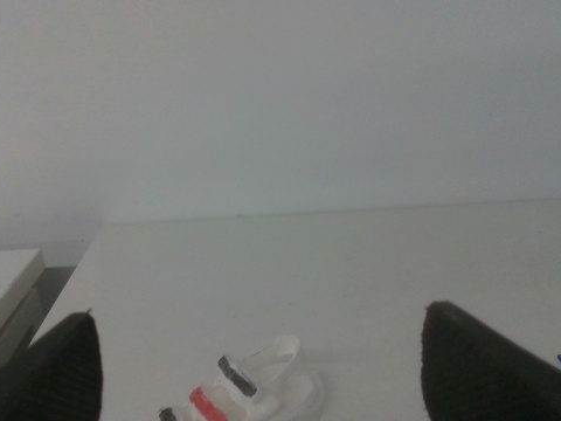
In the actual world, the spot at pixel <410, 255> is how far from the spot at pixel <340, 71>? About 210 mm.
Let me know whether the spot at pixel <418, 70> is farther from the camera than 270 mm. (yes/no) Yes.
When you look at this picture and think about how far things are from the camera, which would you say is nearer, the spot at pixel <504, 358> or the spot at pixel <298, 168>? The spot at pixel <504, 358>.
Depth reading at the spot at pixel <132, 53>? About 567 mm.
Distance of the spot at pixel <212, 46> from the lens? About 565 mm.
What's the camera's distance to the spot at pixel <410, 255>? About 540 mm.
